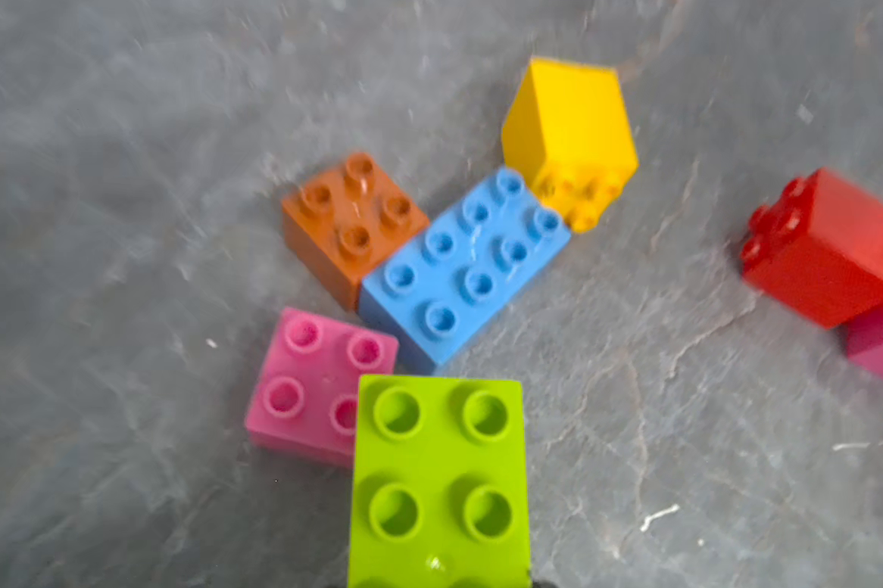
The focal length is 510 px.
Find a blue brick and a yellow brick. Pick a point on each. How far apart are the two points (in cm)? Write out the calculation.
Blue brick: pixel (454, 275), depth ≈ 14.8 cm
Yellow brick: pixel (566, 126), depth ≈ 16.2 cm
Offset in the image plane ≈ 5.8 cm
Depth offset = 16.2 - 14.8 = 1.4 cm
Distance = √(offset in the image plane² + depth offset²) = √(5.8² + 1.4²) = 6.0 cm
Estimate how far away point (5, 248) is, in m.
0.144
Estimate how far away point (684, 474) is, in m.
0.163
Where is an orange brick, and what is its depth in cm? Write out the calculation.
Pixel: (354, 218)
Edges: (311, 180), (384, 261)
Apparent size = √((384 - 311)² + (261 - 180)²) = 109 px
Actual size ≈ 2.9 cm
Distance from the camera = focal length × actual size / apparent size = 510 × 2.9 / 109 = 13.6 cm
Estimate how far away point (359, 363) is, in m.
0.129
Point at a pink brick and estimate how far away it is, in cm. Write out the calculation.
Pixel: (323, 353)
Edges: (300, 454), (341, 322)
Apparent size = √((341 - 300)² + (454 - 322)²) = 138 px
Actual size ≈ 3.3 cm
Distance from the camera = focal length × actual size / apparent size = 510 × 3.3 / 138 = 12.2 cm
